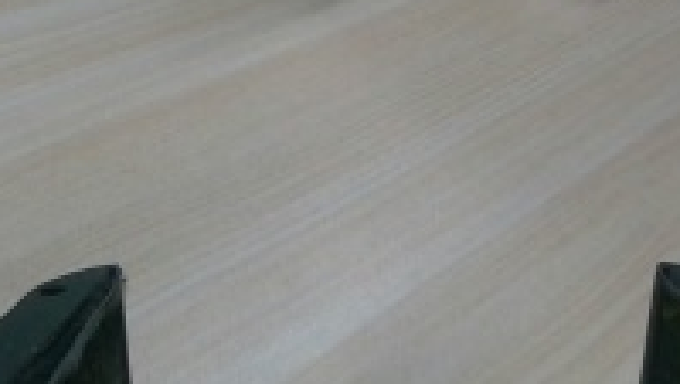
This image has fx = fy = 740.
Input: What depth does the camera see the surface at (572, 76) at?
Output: 24.1 cm.
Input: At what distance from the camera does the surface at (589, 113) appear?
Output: 23.0 cm.
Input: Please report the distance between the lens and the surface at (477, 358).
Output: 16.5 cm.
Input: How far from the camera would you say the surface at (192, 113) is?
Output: 19.3 cm.
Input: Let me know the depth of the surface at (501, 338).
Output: 17.0 cm.
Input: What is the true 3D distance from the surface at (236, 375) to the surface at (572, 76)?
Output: 15.2 cm.
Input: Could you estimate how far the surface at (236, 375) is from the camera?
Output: 14.9 cm.
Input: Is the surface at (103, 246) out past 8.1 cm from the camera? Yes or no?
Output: Yes.
